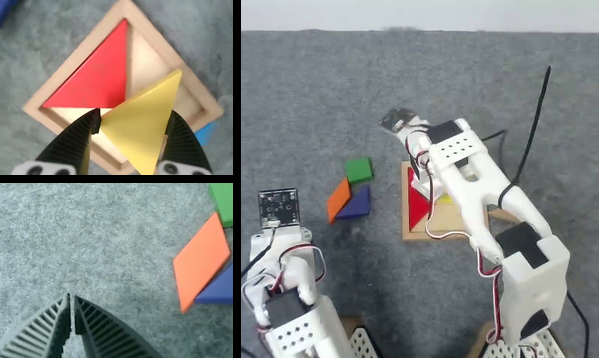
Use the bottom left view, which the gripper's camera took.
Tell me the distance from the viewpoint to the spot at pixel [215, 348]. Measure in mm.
Its depth is about 163mm.

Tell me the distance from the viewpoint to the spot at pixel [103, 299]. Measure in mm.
Its depth is about 182mm.

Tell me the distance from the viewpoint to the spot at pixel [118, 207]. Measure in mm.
Its depth is about 205mm.

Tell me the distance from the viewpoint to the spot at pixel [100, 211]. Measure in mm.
Its depth is about 206mm.

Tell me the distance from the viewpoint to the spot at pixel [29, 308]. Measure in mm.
Its depth is about 185mm.

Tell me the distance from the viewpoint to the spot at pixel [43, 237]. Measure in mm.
Its depth is about 205mm.

